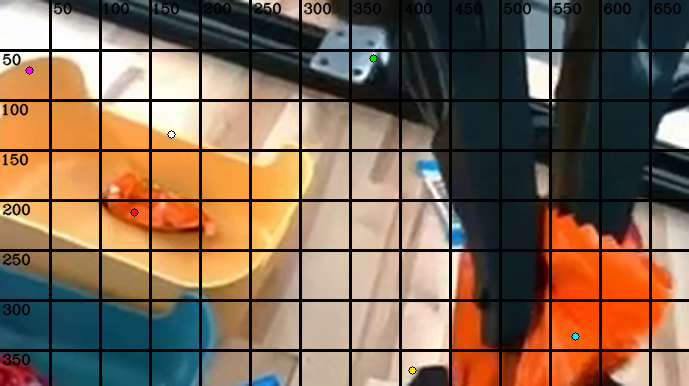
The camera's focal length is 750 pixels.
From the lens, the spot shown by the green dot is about 69.9 cm away.
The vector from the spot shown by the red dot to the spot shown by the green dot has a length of 28.1 cm.
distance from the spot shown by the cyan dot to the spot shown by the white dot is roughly 46.1 cm
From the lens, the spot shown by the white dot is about 52.8 cm away.
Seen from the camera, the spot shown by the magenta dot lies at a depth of 51.1 cm.
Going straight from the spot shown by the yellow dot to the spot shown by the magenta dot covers 31.1 cm.
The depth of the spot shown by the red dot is 51.6 cm.
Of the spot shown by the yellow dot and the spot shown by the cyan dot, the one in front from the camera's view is the spot shown by the cyan dot.
